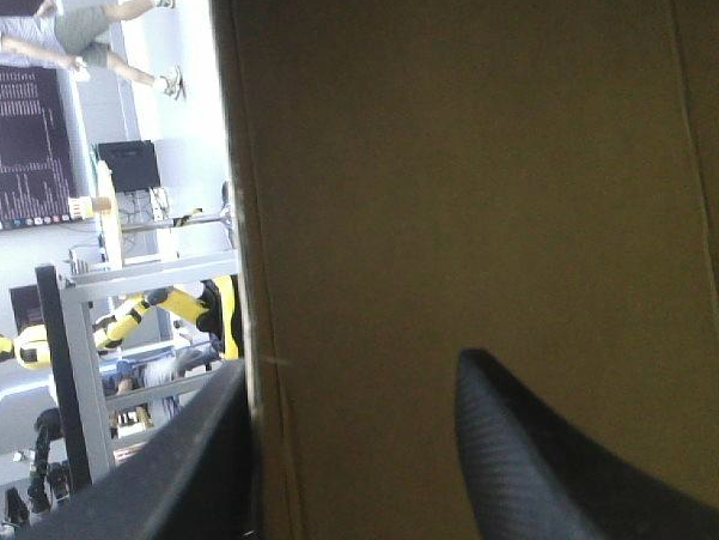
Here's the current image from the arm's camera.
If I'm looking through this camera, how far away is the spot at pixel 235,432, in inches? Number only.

3.9

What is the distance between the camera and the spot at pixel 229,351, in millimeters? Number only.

3459

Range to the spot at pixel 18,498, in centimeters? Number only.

175.9

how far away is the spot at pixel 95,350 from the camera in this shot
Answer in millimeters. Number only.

1705

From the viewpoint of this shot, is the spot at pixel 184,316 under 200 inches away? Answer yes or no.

Yes

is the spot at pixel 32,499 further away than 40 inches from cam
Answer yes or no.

Yes

